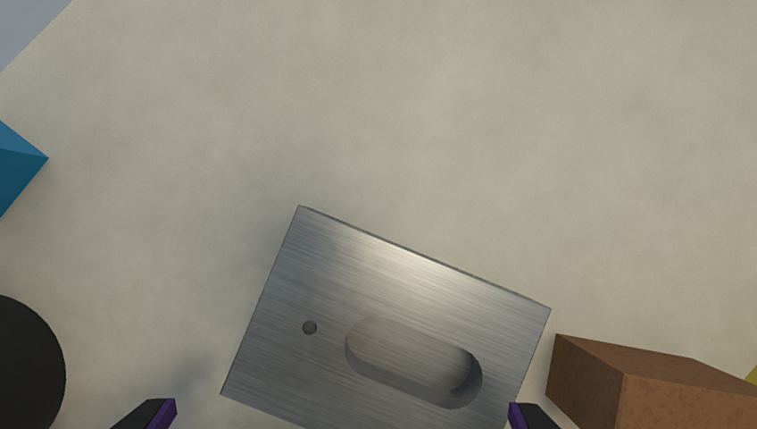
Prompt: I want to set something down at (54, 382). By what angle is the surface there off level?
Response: about 80°

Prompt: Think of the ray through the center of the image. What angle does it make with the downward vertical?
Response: about 2°

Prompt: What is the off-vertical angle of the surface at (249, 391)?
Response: about 90°

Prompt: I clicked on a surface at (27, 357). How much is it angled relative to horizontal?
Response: about 80°

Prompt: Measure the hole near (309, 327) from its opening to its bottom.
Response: about 0.8 cm

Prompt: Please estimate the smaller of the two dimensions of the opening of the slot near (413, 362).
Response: about 2.0 cm

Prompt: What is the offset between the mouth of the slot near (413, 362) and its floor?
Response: about 1.4 cm

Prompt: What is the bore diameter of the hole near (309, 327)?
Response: about 0.5 cm

